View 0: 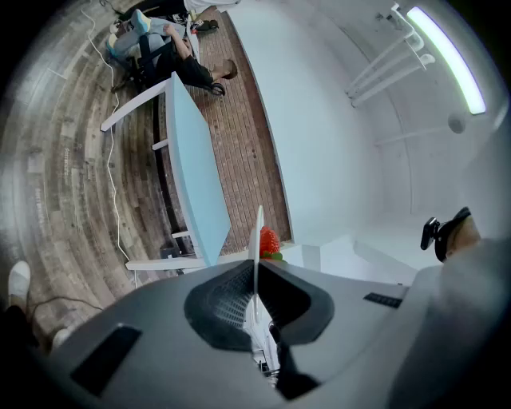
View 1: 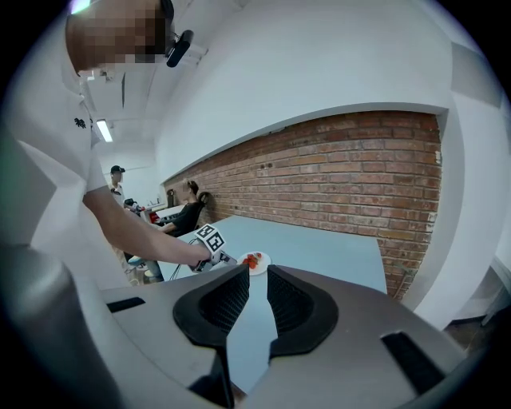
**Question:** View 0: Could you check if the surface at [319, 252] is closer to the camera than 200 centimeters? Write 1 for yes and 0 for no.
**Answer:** 1

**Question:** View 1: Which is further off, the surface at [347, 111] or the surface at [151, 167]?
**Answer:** The surface at [151, 167], by depth.

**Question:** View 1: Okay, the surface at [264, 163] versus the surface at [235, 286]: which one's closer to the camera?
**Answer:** The surface at [235, 286], I think.

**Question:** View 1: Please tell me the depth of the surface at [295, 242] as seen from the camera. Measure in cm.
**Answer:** 62 centimeters, roughly.

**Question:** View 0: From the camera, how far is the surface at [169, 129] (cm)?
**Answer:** About 47 centimeters.

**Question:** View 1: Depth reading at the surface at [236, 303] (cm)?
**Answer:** Depth: 8 centimeters.

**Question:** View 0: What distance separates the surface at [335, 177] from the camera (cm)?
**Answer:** The camera is 124 centimeters from the surface at [335, 177].

